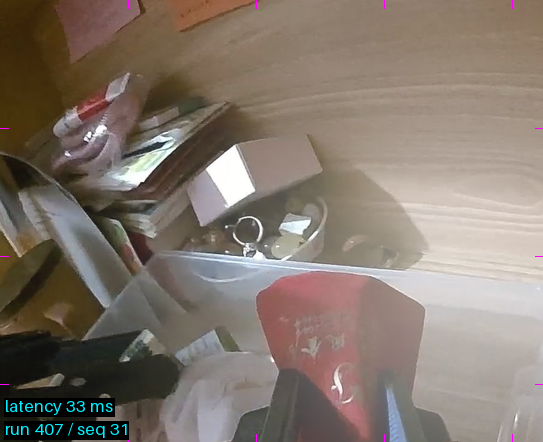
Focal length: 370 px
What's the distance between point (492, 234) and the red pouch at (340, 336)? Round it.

7 inches

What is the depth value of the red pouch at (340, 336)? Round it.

4 inches

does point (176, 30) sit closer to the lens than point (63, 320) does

no

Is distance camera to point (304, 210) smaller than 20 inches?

yes

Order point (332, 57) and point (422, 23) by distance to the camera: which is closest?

point (422, 23)

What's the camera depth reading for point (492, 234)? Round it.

9 inches

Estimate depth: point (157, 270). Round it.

10 inches

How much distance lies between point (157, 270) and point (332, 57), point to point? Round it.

7 inches

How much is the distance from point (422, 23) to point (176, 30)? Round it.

8 inches

